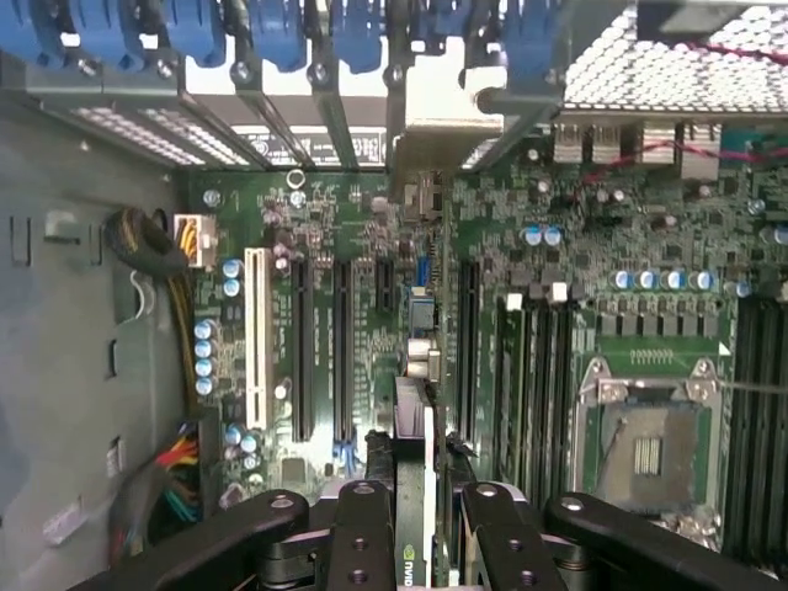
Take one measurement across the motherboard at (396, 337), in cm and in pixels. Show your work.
True span ~ 26.9 cm
Opposite edges: (197, 337), (735, 337)
Span in the image = 735 - 197 = 538 px
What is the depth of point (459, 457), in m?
0.139
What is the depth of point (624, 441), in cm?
24.7
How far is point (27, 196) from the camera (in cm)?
13.8
